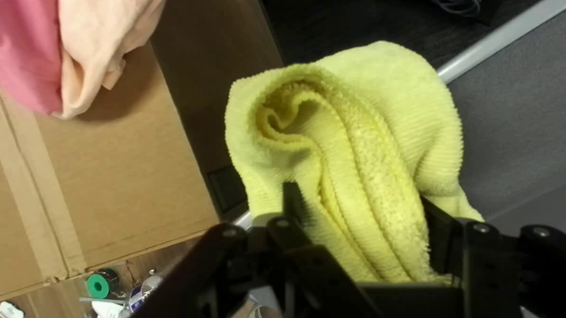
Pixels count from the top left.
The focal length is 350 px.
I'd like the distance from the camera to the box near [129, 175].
roughly 0.311 metres
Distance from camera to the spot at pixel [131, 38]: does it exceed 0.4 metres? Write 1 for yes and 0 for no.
0
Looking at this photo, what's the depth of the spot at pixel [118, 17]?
roughly 0.251 metres
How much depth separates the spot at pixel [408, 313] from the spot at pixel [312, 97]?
roughly 0.055 metres
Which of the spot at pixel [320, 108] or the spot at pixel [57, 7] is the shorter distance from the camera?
the spot at pixel [320, 108]
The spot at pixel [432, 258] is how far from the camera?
roughly 0.132 metres
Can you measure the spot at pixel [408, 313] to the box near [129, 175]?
roughly 0.282 metres
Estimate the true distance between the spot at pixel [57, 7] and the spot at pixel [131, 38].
roughly 0.056 metres
